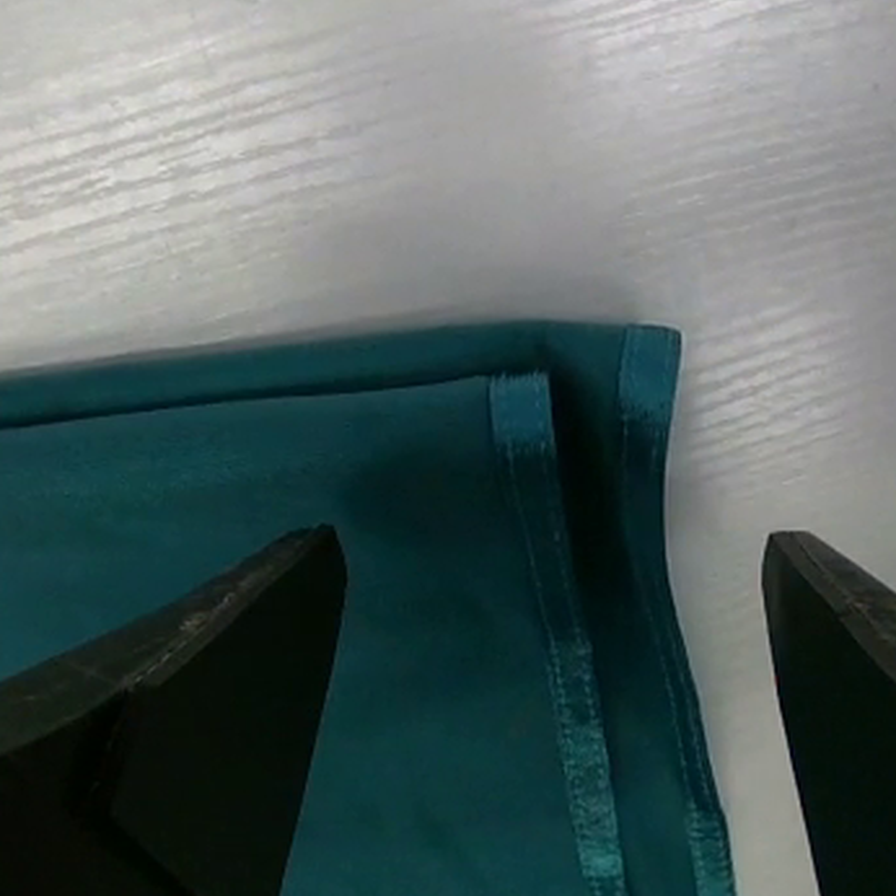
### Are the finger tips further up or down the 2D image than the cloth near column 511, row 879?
up

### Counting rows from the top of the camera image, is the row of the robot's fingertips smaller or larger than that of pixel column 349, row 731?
smaller

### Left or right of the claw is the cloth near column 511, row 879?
left

